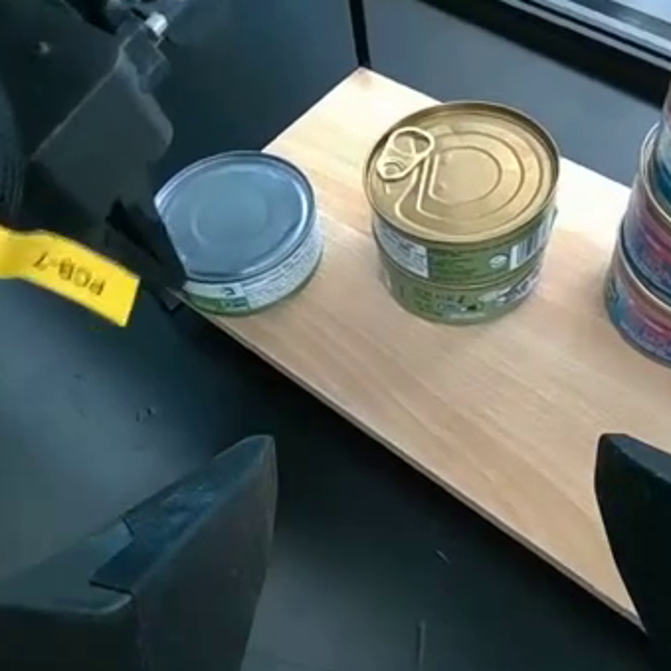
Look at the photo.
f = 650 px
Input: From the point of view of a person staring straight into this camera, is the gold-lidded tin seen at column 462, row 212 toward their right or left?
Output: Left
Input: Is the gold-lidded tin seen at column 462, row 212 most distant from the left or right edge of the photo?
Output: Left
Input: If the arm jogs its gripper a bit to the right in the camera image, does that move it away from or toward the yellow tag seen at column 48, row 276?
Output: Away from
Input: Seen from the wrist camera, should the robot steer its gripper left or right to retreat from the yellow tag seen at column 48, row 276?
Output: Right
